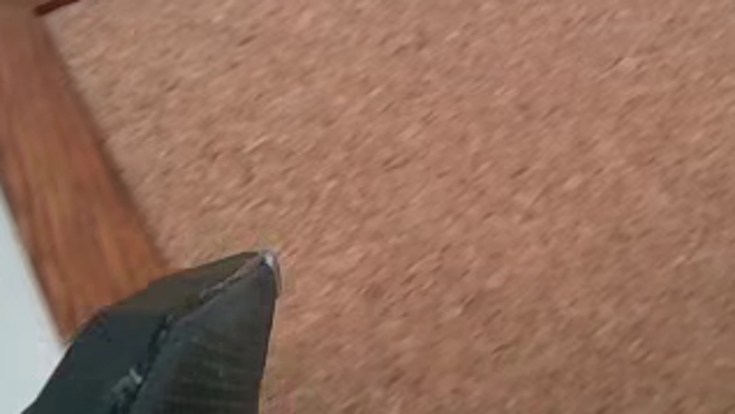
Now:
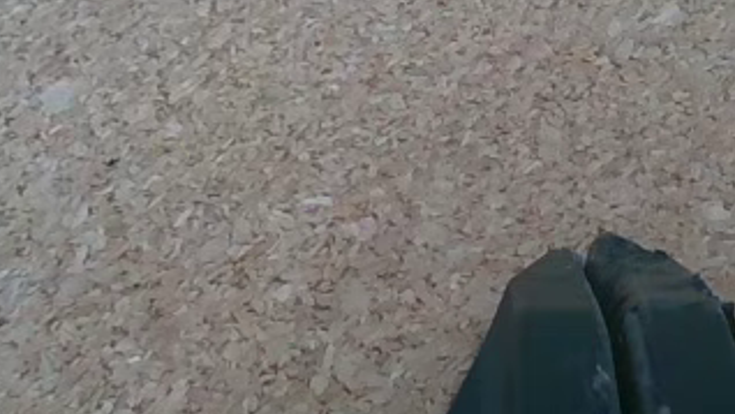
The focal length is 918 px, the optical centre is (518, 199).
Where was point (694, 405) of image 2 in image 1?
on the gripper
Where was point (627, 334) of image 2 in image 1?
on the gripper
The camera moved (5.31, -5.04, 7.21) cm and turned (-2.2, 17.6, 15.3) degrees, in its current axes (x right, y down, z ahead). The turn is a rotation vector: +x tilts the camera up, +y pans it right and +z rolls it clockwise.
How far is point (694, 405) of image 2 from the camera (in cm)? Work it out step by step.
In image 1: it moves with the camera, so can't triangulate
Estimated depth ≈ 6.7 cm
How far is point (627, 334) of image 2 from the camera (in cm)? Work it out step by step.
In image 1: it moves with the camera, so can't triangulate
Estimated depth ≈ 7.7 cm
